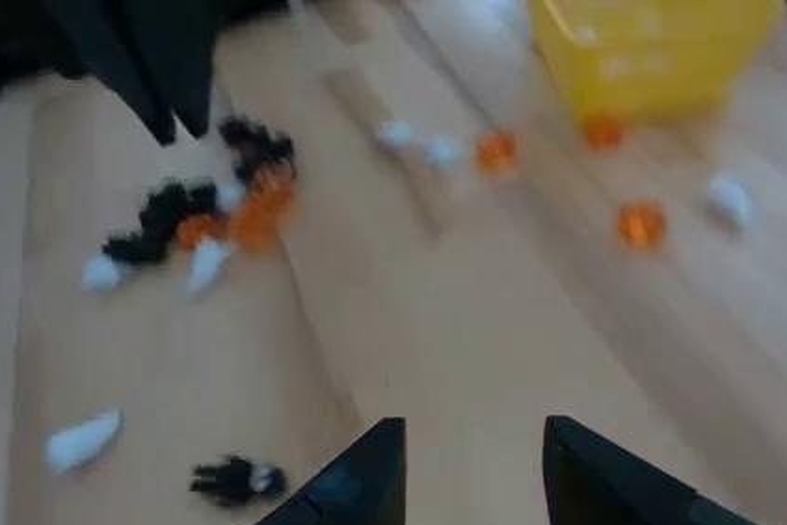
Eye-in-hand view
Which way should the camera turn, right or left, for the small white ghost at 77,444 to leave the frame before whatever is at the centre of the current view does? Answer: right
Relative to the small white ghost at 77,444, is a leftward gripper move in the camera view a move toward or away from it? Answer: toward
